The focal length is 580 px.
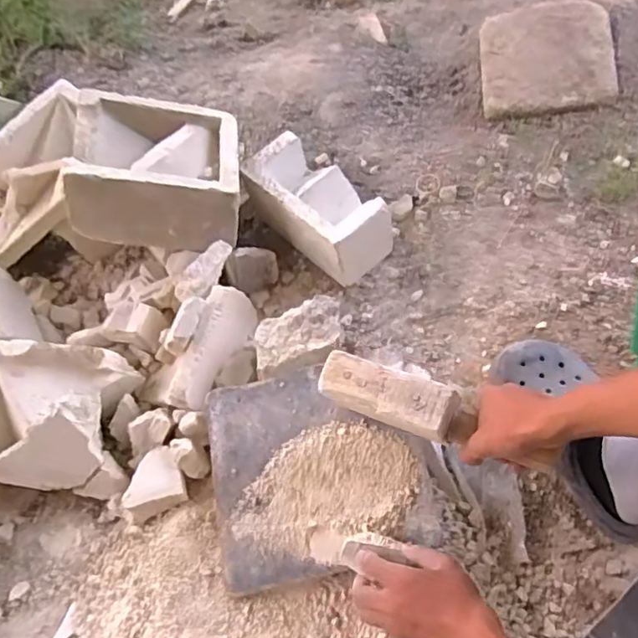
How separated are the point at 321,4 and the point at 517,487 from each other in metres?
1.18

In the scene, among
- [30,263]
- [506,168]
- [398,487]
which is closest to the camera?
[398,487]

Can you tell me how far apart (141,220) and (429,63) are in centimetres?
57.1

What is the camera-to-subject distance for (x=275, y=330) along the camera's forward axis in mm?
741

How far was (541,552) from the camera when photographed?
0.60 m

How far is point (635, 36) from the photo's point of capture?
2.927 ft

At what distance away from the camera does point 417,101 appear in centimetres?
100.5

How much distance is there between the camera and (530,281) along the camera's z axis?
783mm

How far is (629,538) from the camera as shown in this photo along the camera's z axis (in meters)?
0.57

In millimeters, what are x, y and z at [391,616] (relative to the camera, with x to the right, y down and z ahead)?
(65, 270, 487)

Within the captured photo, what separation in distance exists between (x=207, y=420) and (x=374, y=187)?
0.44m

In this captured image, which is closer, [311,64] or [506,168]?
[506,168]

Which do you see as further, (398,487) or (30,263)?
(30,263)

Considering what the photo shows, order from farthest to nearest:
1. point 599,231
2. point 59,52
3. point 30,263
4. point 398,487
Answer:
1. point 59,52
2. point 30,263
3. point 599,231
4. point 398,487

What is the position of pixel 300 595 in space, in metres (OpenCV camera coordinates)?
(-0.019, 0.300, 0.602)

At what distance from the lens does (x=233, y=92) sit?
3.519 ft

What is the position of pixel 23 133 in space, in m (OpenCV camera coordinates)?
(-0.419, -0.259, 1.009)

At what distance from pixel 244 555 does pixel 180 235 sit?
428 millimetres

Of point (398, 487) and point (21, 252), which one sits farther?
point (21, 252)

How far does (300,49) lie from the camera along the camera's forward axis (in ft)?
3.73

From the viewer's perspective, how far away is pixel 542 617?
573mm

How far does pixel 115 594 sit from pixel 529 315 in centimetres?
60.8

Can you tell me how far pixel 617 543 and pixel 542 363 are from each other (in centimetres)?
22.6
